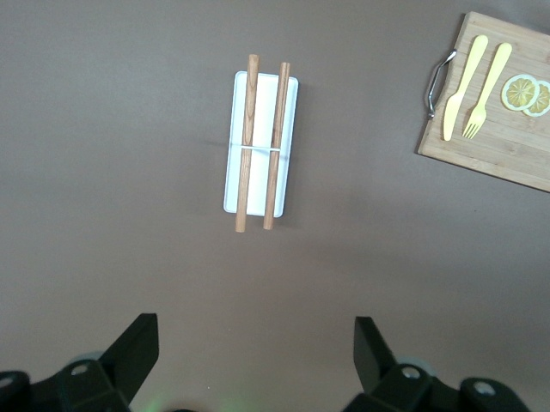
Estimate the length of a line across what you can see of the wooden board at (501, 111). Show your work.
Physical size ≈ 23.9 cm
Endpoints: (483, 172), (526, 29)
Size in the image = √((526 − 483)² + (172 − 29)²) = 149 px
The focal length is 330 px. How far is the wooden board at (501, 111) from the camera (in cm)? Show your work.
Distance from the camera = focal length × physical size ÷ size in the image = 330 × 23.9 ÷ 149 = 52.9 cm
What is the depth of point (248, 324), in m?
0.64
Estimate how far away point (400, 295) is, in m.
0.64
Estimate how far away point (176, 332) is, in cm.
64.3
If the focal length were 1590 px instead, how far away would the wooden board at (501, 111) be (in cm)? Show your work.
Distance from the camera = focal length × physical size ÷ size in the image = 1590 × 23.9 ÷ 149 = 255.0 cm
